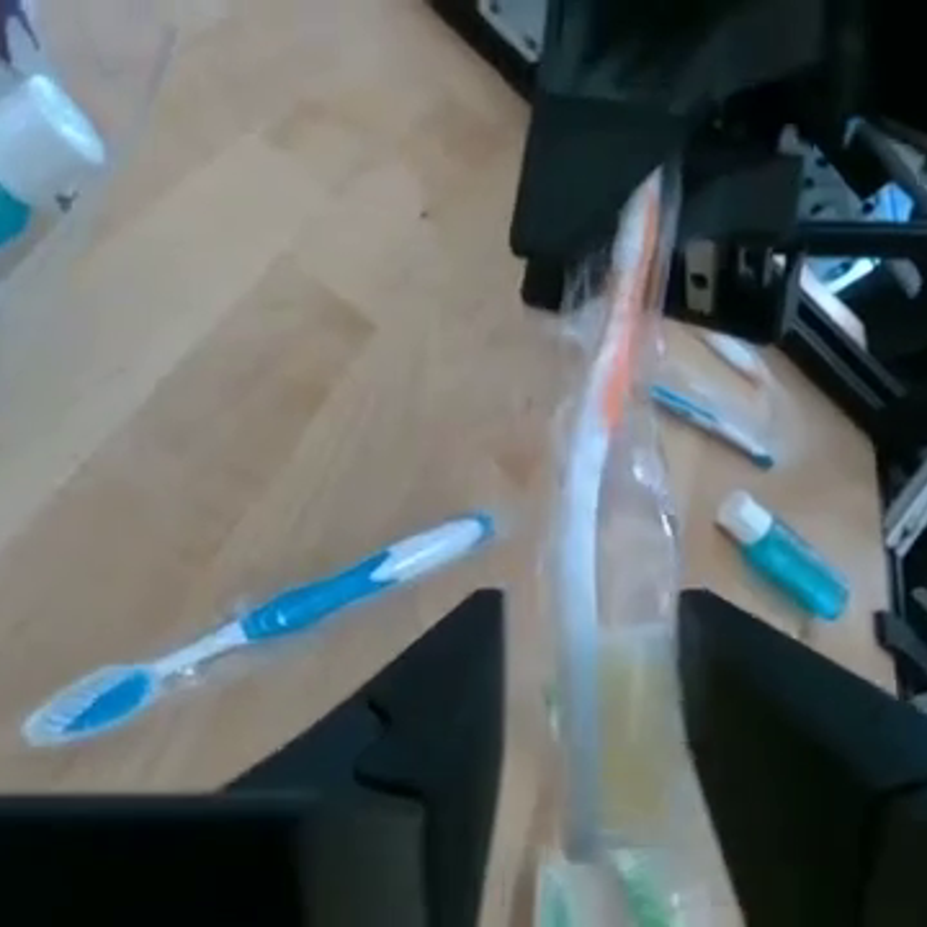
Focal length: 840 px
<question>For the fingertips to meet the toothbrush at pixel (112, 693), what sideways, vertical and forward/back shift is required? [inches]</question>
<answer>4.4 inches to the left, then 2.7 inches down, then 3.2 inches forward</answer>
